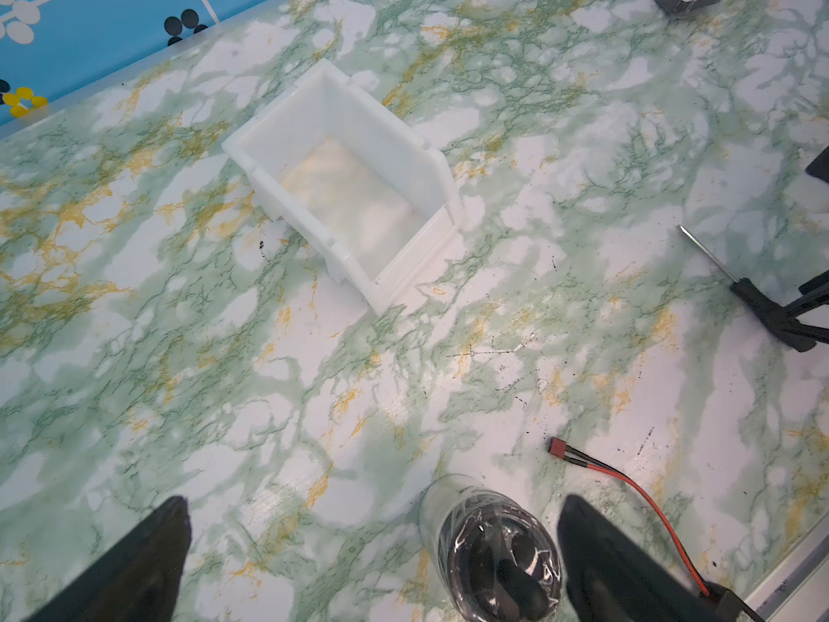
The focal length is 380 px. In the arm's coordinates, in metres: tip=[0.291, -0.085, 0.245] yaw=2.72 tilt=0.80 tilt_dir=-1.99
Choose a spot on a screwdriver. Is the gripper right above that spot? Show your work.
Screwdriver: at (773, 316)
Where the gripper would land: (366, 462)
Gap right in the image ≈ 0.362 m
Gap up in the image ≈ 0.111 m
Image right, in the arm's axes = (cos(yaw), sin(yaw)) = (cos(2.72), sin(2.72)) = (-0.912, 0.409)
Image up, in the arm's axes = (-sin(yaw), cos(yaw)) = (-0.409, -0.912)
Move = gap right · image right + gap up · image up = 0.362 · (-0.912, 0.409) + 0.111 · (-0.409, -0.912) = (-0.376, 0.047) m
Goal = tip + move = (0.291, -0.085) + (-0.376, 0.047) = (-0.085, -0.038) m
Distance to move = √((-0.376)² + 0.047²) = 0.379 m
Lined up (within 0.02 m)? 0.379 ≥ 0.02, so no
